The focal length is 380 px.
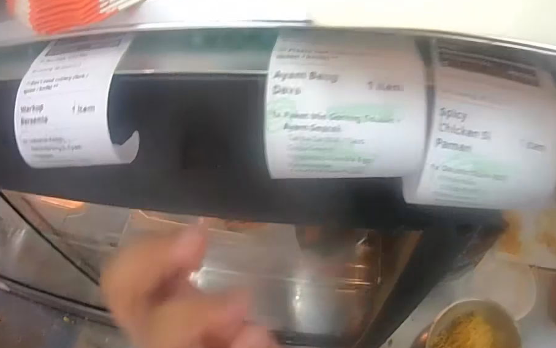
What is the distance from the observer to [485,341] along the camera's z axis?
0.57m

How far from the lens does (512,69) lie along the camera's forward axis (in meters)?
0.13

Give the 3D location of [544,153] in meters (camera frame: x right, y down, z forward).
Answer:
(0.099, -0.007, 0.114)

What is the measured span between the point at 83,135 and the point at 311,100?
0.300ft

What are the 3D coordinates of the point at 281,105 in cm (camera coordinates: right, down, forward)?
(0.1, -2.4, 12.9)

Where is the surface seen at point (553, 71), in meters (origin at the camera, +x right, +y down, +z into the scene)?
(0.117, -0.043, 0.125)

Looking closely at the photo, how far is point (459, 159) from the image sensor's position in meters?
0.12

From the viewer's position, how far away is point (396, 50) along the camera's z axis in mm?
133

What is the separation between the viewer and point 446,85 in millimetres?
122

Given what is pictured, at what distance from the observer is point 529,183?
0.12m

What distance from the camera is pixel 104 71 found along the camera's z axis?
13.7 cm

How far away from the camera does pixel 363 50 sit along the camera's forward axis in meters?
0.13

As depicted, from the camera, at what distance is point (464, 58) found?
0.13 m
